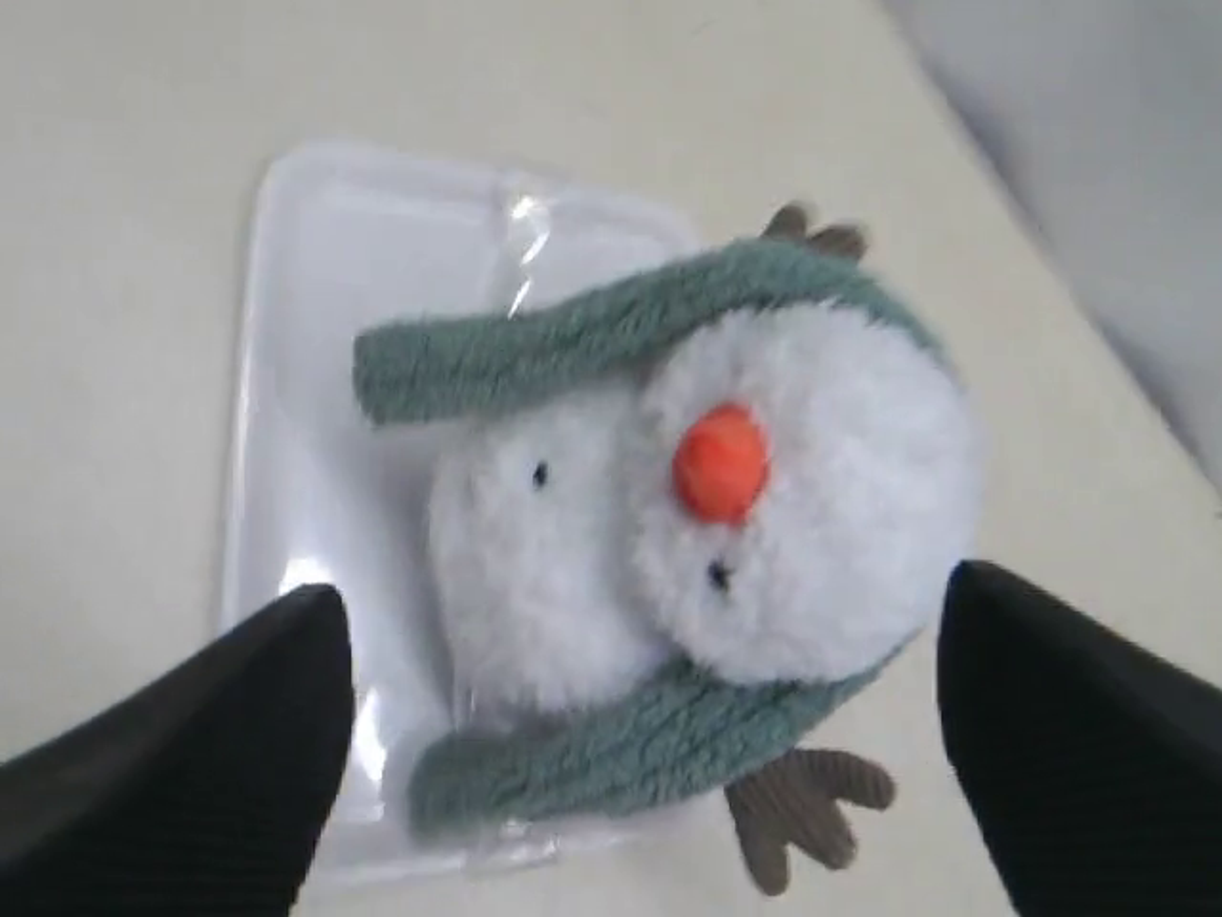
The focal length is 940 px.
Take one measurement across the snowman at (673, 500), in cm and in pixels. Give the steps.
Physical size ≈ 16.6 cm
Edges: (433, 572), (969, 412)
Size in the image = √((969 − 433)² + (572 − 412)²) = 559 px
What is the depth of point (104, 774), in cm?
7.3
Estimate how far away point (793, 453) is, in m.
0.236
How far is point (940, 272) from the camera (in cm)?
52.0
